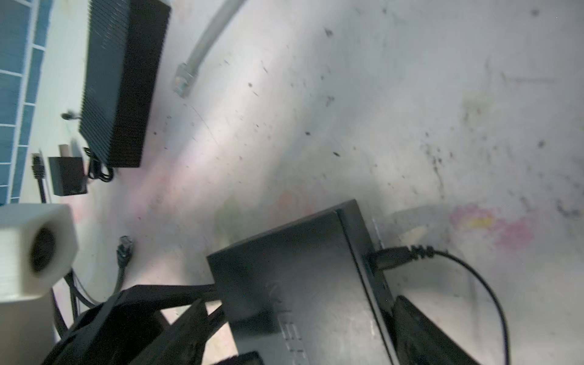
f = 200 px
Out of the surface at (265,63) and the black lead at (391,257), the one further from the camera is the surface at (265,63).
When the surface at (346,320) and the surface at (133,93) are compared by distance to the camera, the closer is the surface at (346,320).
Looking through the camera, the finned brick at (120,82) is about 16.5 cm away.
Relative to the camera, the surface at (140,226) sits at a depth of 23.3 cm.
